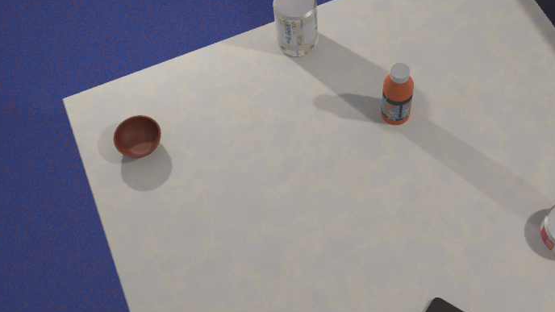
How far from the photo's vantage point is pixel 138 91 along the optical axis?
1412 millimetres

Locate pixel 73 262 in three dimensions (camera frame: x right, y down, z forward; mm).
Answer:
(-509, 265, 1978)

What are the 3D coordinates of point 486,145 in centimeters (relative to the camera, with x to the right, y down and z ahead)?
(34.1, -1.7, 131.4)

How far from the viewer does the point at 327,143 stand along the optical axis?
1.336 metres

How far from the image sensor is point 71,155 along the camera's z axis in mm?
2127

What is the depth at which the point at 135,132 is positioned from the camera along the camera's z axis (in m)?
1.365

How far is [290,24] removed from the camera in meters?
1.341

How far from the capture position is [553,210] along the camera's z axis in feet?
3.981

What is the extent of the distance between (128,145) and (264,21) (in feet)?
3.398

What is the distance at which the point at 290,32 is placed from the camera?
4.466 ft

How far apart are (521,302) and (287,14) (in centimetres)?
58.6

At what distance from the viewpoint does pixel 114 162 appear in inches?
52.99

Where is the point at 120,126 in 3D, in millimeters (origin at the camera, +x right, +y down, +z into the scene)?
(-266, -51, 1348)

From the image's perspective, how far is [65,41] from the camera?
231.3 centimetres

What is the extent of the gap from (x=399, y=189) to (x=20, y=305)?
1091 mm
